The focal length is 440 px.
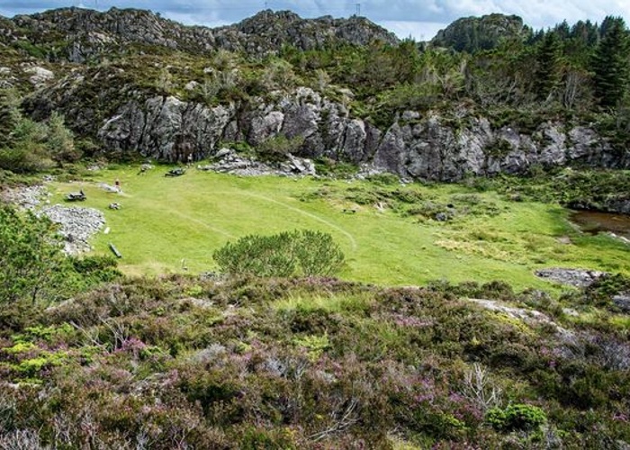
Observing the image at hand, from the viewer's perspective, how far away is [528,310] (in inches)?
571

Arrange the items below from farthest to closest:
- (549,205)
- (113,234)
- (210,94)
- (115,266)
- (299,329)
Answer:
(210,94), (549,205), (113,234), (115,266), (299,329)

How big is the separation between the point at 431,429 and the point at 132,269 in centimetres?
2515

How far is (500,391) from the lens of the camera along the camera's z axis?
319 inches

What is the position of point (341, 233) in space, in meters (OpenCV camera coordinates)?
(2.45, 0.79, 40.44)

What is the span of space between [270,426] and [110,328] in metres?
5.95

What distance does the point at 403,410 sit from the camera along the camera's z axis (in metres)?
7.33

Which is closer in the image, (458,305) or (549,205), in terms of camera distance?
(458,305)

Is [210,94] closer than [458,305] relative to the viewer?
No

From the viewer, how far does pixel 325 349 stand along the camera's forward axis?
393 inches

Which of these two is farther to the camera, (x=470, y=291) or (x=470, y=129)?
(x=470, y=129)

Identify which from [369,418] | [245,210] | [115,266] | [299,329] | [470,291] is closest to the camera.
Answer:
[369,418]

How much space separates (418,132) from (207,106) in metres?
32.9

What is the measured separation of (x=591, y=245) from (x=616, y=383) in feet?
127

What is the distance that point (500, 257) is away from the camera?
36719mm

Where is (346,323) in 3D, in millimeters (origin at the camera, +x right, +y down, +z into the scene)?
(836, 2580, 11461)

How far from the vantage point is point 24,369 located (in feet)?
26.2

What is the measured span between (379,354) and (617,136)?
257 ft

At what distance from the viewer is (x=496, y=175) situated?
68.1 meters

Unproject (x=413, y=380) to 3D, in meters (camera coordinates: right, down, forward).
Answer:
(1.86, 2.93, 8.25)

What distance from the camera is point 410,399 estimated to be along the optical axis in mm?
7613

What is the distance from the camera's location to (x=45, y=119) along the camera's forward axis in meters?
70.3

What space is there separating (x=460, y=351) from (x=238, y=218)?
33594mm
